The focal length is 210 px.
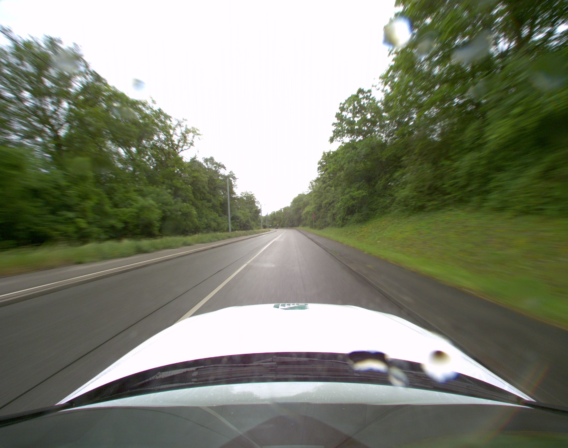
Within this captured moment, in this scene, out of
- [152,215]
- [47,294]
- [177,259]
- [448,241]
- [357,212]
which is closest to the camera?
[47,294]

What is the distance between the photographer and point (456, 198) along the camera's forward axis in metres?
12.1

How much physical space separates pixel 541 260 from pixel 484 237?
241cm

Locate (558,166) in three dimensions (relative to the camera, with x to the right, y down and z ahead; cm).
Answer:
(886, -183, 695)

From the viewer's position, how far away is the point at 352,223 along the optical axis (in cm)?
2582

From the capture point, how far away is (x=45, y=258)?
7768 mm

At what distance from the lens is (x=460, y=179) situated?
1112cm

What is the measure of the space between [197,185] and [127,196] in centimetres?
1805

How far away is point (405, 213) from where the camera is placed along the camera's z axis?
53.6 feet

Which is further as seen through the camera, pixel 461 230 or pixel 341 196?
pixel 341 196

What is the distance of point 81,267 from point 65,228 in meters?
5.80

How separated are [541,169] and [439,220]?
4.55 meters

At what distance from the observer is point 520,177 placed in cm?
742

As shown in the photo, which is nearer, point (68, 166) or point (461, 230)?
point (461, 230)

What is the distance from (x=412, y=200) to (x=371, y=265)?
1168 cm

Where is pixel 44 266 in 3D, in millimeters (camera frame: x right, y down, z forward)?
(-8604, 1530, 7498)

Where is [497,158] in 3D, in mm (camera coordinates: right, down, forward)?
(9864, -2969, 9986)

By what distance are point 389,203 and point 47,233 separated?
23.9 m

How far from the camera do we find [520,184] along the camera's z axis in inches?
294

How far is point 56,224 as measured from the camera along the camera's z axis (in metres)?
11.4

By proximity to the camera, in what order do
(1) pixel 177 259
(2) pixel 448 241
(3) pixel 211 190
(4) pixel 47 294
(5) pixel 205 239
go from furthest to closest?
(3) pixel 211 190, (5) pixel 205 239, (1) pixel 177 259, (2) pixel 448 241, (4) pixel 47 294

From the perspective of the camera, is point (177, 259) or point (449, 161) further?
point (449, 161)

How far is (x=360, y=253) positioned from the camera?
9225mm
